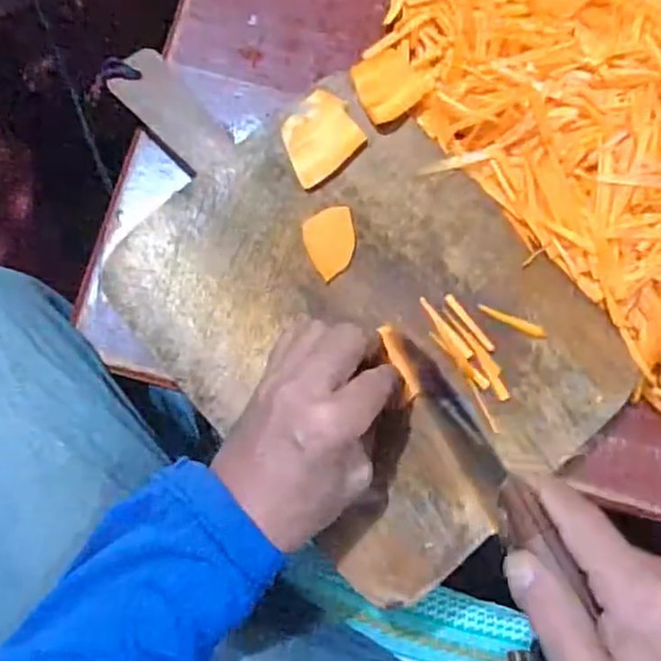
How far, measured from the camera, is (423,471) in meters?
0.418

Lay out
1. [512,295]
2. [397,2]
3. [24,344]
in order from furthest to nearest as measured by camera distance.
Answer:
[397,2] → [512,295] → [24,344]

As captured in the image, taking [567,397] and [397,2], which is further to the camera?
[397,2]

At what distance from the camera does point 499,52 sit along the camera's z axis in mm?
458

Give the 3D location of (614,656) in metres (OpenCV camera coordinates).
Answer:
(0.117, 0.135, 0.278)

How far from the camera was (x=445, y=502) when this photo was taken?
0.415 metres

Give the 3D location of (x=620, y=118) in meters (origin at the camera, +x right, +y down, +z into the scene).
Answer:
(0.180, -0.131, 0.419)

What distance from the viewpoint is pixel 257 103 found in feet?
1.561

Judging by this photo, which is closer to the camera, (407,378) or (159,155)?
(407,378)

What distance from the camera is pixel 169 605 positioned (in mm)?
340

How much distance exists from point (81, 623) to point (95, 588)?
0.018 meters

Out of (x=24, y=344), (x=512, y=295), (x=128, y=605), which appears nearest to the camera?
(x=128, y=605)

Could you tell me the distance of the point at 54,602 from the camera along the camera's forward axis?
358 mm

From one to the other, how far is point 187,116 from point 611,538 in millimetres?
365

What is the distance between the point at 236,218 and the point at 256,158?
4.5 centimetres

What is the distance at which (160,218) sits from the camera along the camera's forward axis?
439 millimetres

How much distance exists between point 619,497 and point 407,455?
0.495ft

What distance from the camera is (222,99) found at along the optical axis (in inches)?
18.62

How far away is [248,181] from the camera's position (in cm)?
44.8

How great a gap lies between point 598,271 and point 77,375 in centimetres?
33.4

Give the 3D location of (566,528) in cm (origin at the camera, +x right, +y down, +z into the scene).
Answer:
(10.8, 9.1, 30.8)

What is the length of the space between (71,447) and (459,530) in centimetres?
23.5

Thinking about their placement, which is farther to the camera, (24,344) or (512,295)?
(512,295)
